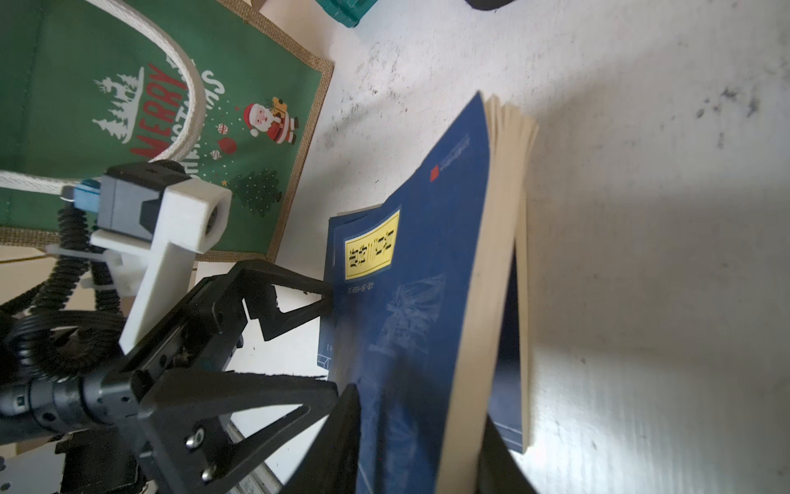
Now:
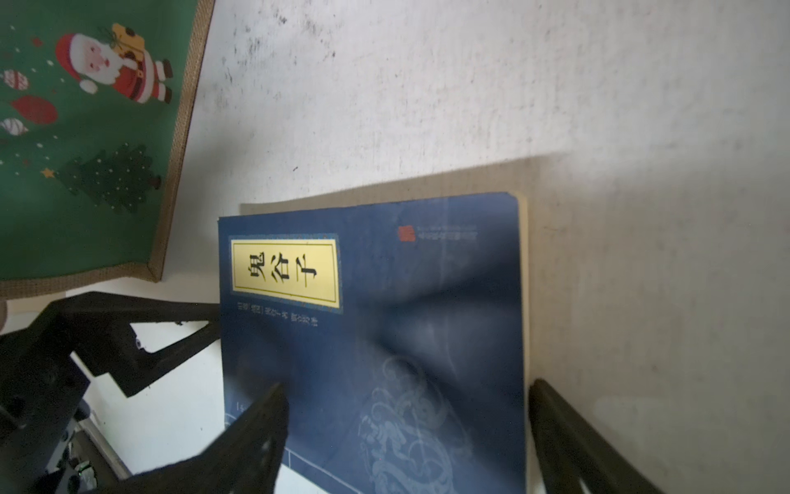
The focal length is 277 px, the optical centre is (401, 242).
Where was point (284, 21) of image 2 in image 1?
[375, 92]
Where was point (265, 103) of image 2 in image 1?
[358, 141]
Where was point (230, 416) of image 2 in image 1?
[318, 347]
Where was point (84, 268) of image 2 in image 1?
[230, 249]
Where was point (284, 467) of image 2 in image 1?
hidden
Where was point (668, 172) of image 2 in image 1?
[599, 161]
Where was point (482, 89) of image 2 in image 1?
hidden
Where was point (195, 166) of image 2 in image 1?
[304, 185]
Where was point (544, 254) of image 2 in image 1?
[531, 216]
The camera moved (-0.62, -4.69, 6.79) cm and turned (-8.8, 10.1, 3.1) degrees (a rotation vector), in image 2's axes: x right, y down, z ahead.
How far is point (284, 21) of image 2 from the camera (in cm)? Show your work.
In image 1: (375, 92)
Lens distortion: small, but non-square pixels can throw off triangulation
Estimated depth ≈ 17.4 cm
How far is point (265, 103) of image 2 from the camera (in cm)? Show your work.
In image 1: (358, 141)
Lens distortion: small, but non-square pixels can throw off triangulation
Estimated depth ≈ 18.3 cm
